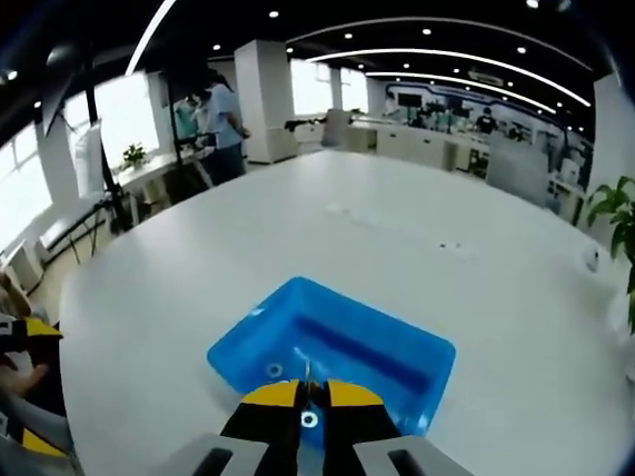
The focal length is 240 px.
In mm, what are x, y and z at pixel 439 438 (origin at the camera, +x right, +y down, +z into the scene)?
(107, 163, 123)

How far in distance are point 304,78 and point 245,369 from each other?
16.934 feet

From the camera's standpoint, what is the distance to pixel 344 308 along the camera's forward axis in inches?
8.24

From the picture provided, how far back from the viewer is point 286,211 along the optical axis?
1.629 ft

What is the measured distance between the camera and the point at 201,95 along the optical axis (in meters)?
1.61

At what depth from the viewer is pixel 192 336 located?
9.06 inches

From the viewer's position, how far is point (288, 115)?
12.317ft

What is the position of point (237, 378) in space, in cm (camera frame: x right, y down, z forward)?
(-6.8, 11.8, 16.6)

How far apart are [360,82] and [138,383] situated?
22.111 feet

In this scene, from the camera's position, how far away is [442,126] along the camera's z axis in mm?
3821

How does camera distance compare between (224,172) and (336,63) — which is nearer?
(224,172)

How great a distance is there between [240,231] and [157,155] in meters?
4.10

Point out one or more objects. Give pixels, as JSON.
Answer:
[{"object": "tweezers", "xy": [308, 374]}]

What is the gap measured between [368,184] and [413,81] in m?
5.56

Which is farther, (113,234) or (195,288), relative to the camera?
(113,234)

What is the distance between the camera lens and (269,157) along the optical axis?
372.1 cm

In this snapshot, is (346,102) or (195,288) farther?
(346,102)

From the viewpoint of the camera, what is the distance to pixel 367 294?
11.05 inches
